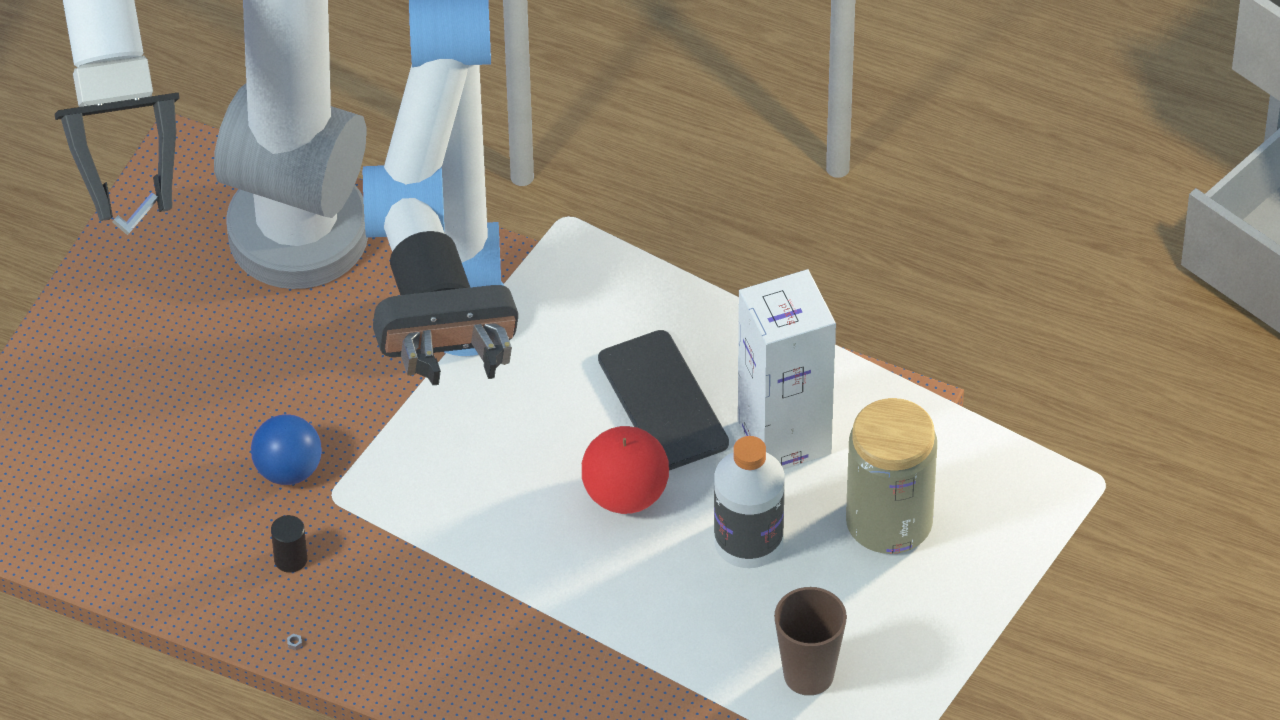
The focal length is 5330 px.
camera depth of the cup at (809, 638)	4.9 metres
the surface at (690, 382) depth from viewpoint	5.1 metres
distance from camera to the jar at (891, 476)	4.9 metres
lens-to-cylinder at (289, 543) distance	4.9 metres
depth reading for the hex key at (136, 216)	4.8 metres
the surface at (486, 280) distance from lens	5.1 metres
